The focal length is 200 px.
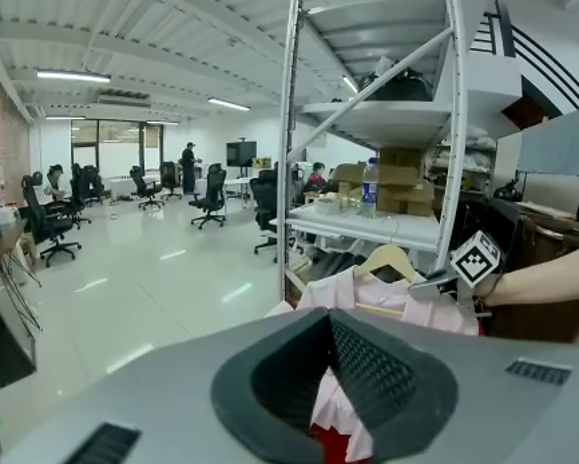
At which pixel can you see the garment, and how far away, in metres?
(361, 296), 0.524 metres

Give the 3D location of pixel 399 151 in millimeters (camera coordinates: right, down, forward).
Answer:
(1155, -847, 1821)

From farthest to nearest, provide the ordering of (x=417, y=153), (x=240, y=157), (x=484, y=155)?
(x=240, y=157) > (x=484, y=155) > (x=417, y=153)

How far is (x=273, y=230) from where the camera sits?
319.2 cm

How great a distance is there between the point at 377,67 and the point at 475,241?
2.286 ft

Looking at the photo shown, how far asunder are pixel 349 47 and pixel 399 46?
30.0cm

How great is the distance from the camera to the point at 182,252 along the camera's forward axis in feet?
10.879

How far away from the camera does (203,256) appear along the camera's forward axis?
3.241 m

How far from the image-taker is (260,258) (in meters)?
3.243

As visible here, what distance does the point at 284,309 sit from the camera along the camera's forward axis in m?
0.910

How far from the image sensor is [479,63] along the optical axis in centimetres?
168.6

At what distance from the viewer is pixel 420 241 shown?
2.052 feet

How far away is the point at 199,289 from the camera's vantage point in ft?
8.046

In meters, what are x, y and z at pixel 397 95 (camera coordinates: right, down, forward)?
(0.382, -0.496, 0.559)

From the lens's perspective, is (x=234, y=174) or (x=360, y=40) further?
(x=234, y=174)

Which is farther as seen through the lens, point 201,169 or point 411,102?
point 201,169

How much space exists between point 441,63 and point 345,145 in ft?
12.964

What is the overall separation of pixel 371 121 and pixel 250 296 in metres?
2.207
